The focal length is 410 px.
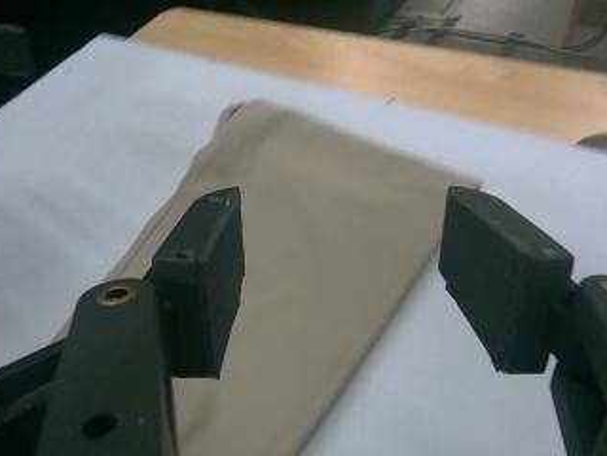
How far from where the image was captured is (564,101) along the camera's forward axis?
29.9cm

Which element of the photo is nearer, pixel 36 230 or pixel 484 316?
pixel 484 316

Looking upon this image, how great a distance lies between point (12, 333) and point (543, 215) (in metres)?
0.335

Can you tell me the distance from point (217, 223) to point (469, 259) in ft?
0.183

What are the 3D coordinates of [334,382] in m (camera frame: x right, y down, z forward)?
(0.015, 0.076, 0.201)

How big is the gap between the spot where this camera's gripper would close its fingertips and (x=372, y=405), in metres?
0.112

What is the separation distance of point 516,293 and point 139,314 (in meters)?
0.065

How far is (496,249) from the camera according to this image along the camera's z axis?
0.264 ft

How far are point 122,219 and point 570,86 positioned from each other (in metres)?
0.352

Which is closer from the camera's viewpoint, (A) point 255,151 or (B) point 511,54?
(A) point 255,151

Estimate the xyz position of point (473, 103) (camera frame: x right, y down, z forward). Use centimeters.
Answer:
(13.4, -9.8, 32.1)

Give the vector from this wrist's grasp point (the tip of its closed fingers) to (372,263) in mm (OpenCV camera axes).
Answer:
(28, 13, 122)

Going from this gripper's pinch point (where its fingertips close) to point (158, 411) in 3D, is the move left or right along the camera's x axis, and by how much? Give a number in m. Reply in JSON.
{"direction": "left", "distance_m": 0.029}

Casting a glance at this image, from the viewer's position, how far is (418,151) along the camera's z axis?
0.913 ft

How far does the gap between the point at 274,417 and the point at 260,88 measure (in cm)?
27.3

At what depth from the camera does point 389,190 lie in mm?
261

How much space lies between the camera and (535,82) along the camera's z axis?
31.9 cm

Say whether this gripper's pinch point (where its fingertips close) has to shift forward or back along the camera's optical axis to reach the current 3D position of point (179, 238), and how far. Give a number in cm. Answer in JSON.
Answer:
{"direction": "back", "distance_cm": 3.1}

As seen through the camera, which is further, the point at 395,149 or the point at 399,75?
the point at 399,75

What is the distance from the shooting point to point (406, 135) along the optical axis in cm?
28.9

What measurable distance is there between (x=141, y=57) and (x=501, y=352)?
48.2 centimetres

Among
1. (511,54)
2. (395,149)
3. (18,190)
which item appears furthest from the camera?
(511,54)

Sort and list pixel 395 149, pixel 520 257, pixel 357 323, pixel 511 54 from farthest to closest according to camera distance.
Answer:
pixel 511 54 > pixel 395 149 > pixel 357 323 > pixel 520 257

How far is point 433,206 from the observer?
0.246 meters

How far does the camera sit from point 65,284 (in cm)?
28.4

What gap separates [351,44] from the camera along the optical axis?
1.340 feet

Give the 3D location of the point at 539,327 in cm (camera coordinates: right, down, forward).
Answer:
(4.3, 1.8, 7.4)
